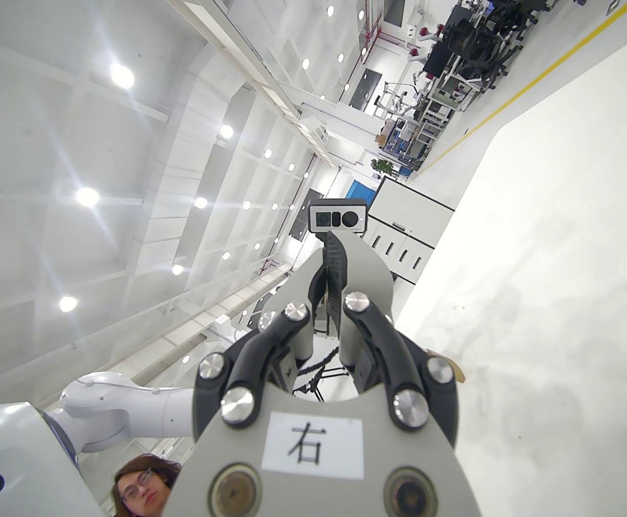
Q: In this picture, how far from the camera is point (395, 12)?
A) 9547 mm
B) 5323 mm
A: B
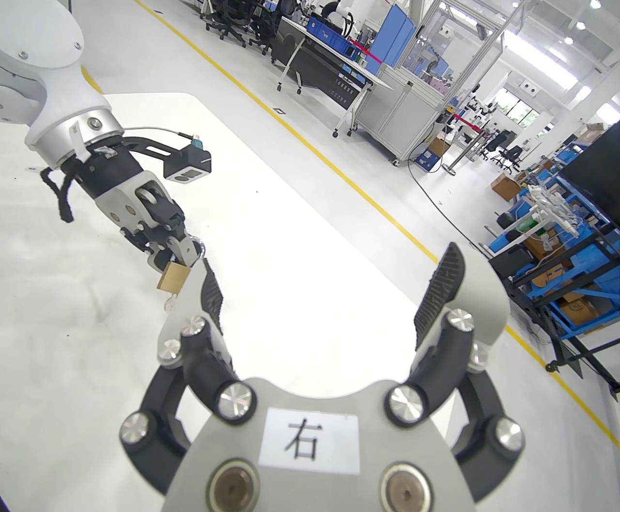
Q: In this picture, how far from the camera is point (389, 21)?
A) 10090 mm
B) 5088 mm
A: B
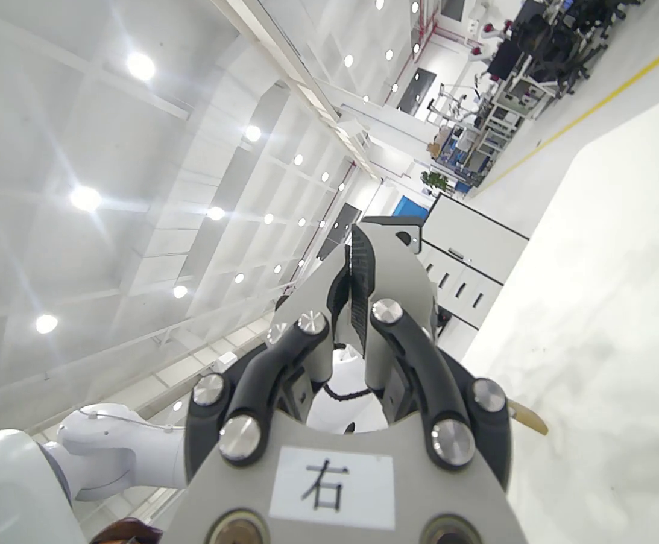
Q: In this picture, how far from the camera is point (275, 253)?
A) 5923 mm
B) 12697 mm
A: A
